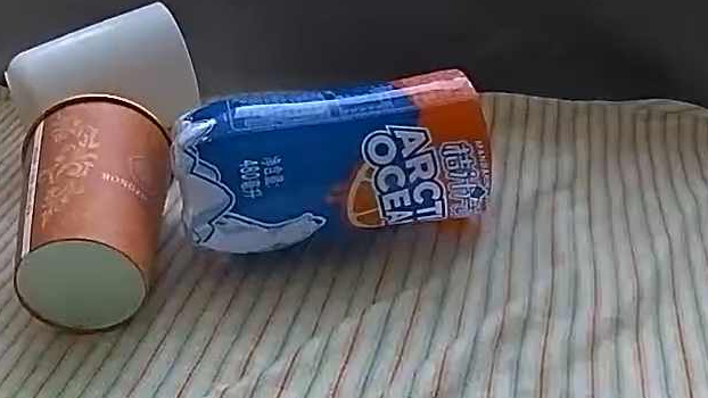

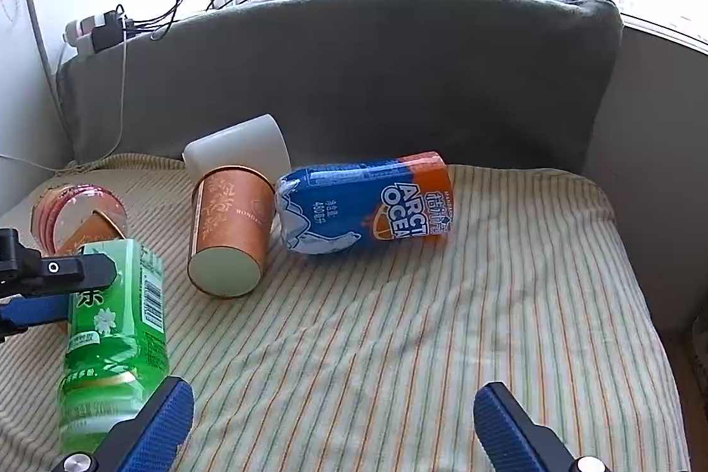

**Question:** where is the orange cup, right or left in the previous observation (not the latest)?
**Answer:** left

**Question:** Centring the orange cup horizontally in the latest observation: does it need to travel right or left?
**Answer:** right

